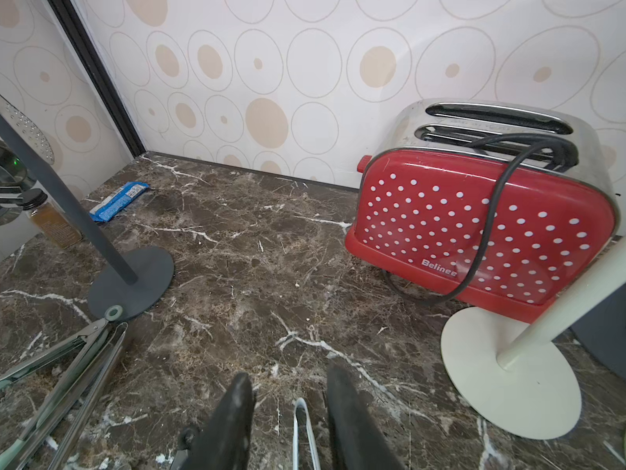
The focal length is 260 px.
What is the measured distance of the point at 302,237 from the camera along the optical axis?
48.3cm

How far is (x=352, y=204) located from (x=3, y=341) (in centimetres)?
61.3

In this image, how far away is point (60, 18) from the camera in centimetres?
51.0

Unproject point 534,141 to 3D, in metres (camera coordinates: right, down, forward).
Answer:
(0.216, -0.086, 0.279)

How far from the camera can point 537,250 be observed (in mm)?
298

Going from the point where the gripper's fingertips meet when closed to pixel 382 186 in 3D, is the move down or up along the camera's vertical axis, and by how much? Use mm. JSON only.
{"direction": "up", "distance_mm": 106}

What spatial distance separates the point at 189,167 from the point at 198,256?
29.4 cm

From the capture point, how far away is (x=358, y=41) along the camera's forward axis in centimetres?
43.0

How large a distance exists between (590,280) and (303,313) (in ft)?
0.954

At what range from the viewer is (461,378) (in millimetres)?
327

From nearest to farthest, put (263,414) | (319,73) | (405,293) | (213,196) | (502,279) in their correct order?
1. (263,414)
2. (502,279)
3. (405,293)
4. (319,73)
5. (213,196)

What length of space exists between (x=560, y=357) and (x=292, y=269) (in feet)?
1.153

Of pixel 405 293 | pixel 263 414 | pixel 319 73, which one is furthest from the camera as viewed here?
pixel 319 73

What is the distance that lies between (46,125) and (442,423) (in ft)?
2.900

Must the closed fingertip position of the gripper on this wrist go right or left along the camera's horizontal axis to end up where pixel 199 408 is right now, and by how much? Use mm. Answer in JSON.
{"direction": "left", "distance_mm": 129}

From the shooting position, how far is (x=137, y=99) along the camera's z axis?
63.8cm

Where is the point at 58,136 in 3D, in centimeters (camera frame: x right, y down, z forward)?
(-59.9, -21.6, 55.9)

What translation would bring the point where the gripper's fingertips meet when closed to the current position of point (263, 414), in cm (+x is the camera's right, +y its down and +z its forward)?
(-5.0, 14.4, 20.7)

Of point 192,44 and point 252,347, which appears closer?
point 252,347

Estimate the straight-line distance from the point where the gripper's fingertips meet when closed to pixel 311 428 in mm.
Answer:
250

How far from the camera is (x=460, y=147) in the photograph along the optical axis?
0.297 meters

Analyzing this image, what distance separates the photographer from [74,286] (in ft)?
1.364

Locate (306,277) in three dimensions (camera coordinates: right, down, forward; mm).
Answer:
(-13, 63, 426)

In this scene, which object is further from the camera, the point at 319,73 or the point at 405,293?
the point at 319,73

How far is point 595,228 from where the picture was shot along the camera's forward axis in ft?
0.881

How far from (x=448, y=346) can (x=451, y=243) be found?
0.123 m

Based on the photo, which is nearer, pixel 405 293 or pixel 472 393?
pixel 472 393
